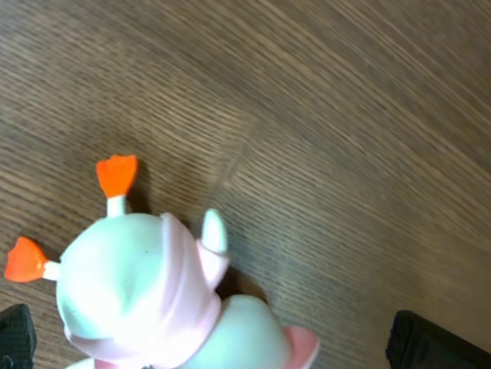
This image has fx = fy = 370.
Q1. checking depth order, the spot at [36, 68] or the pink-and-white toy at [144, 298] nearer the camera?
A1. Looks like the pink-and-white toy at [144, 298].

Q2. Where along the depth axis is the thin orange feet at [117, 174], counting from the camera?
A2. It's roughly 0.135 metres from the lens.

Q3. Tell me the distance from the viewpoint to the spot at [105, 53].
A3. Depth: 0.136 metres.

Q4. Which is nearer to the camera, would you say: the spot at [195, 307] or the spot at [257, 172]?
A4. the spot at [195, 307]

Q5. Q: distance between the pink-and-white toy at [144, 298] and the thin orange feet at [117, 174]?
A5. Close to 0.050 metres.

